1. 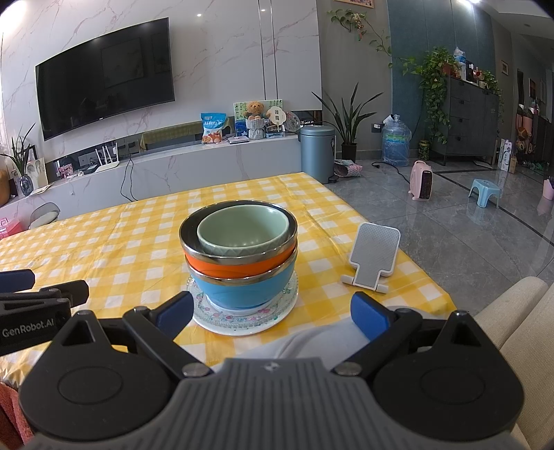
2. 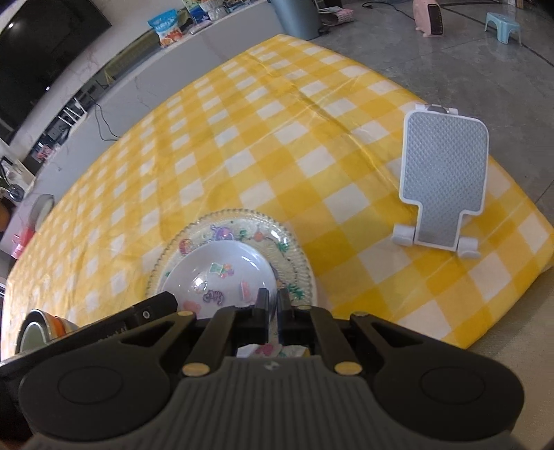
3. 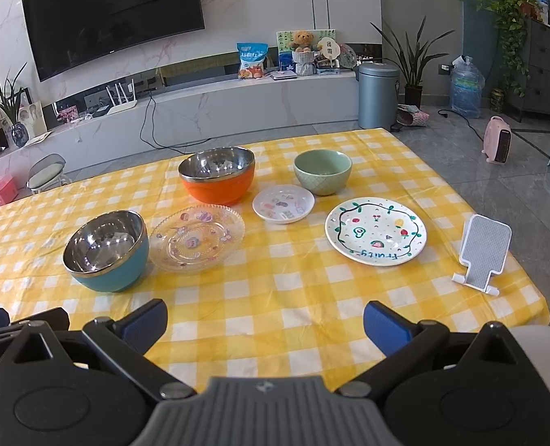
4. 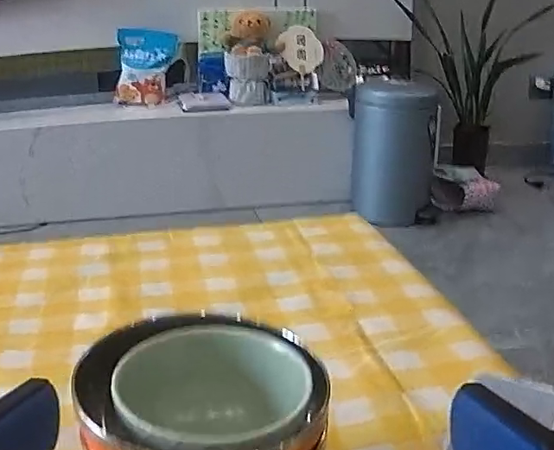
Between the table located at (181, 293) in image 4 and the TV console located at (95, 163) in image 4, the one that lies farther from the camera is the TV console.
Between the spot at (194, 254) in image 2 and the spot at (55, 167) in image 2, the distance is 1.87 m.
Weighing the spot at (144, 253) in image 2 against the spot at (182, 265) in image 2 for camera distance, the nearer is the spot at (182, 265) in image 2.
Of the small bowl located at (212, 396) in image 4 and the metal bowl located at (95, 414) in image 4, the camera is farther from the small bowl.
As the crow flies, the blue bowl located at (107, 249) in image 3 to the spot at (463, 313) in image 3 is 0.45 m.
